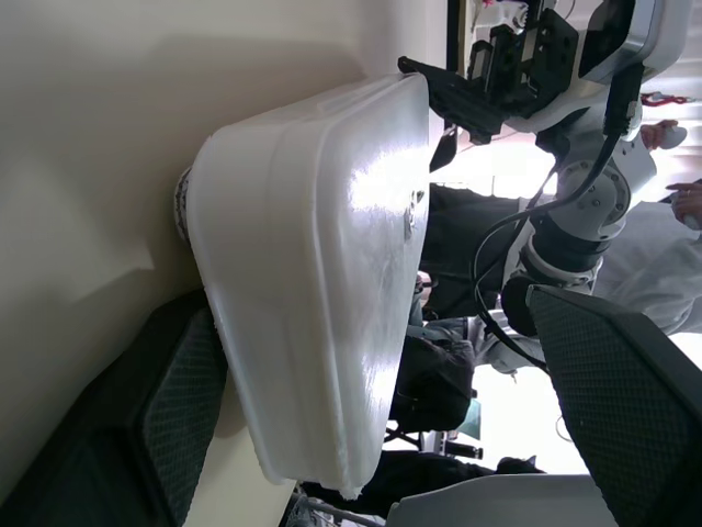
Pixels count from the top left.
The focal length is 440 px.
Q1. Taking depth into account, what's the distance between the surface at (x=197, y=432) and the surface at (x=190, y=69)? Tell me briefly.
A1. Looks like 6.7 cm.

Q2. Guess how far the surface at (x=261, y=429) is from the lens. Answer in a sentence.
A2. The depth is 8.4 cm.

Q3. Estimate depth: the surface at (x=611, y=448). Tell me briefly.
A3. Looks like 7.0 cm.

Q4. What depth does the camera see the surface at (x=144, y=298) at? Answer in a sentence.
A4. Its depth is about 7.8 cm.

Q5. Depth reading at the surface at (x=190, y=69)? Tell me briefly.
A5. 8.3 cm, roughly.

